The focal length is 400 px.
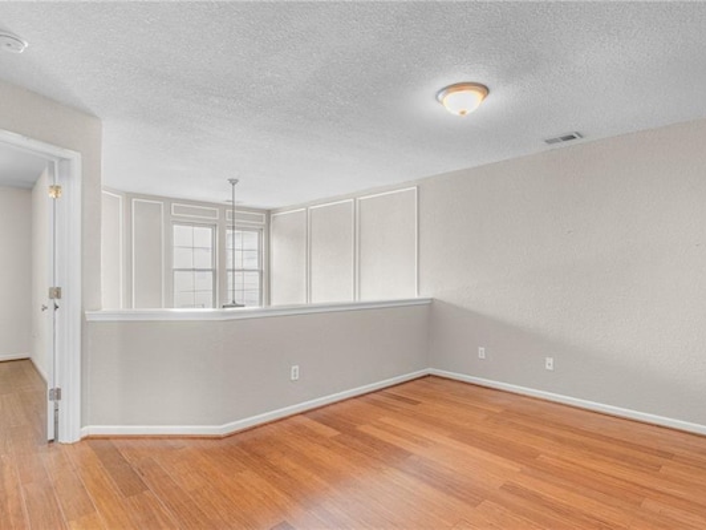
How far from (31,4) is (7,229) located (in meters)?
4.93

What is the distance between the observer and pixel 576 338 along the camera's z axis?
3610 mm

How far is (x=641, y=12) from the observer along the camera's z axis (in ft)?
5.96

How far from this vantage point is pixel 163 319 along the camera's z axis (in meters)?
3.06

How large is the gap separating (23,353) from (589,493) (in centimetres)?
682

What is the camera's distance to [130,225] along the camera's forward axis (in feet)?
20.0

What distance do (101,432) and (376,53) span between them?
10.6 feet

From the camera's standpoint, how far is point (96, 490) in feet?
7.47

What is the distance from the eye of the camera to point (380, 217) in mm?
5472

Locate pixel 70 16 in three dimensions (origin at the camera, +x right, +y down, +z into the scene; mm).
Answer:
(-1335, -1178, 1949)

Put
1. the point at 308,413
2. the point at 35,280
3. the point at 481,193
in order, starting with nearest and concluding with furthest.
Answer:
the point at 308,413
the point at 481,193
the point at 35,280

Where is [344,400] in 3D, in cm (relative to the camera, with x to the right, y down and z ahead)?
(-8, 132, 387)

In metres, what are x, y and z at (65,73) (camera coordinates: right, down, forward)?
(-1.74, -1.16, 2.49)

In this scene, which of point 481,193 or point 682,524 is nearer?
point 682,524

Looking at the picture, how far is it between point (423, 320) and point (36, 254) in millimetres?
4940

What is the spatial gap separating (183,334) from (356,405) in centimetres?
166

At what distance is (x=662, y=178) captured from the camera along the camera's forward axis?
10.3ft

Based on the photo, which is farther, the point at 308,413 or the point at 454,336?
the point at 454,336

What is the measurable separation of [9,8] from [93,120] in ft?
4.26

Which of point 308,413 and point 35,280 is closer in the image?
point 308,413

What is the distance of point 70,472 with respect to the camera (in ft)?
8.17

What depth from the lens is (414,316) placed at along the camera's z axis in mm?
4646

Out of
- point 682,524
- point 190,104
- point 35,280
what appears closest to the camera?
point 682,524
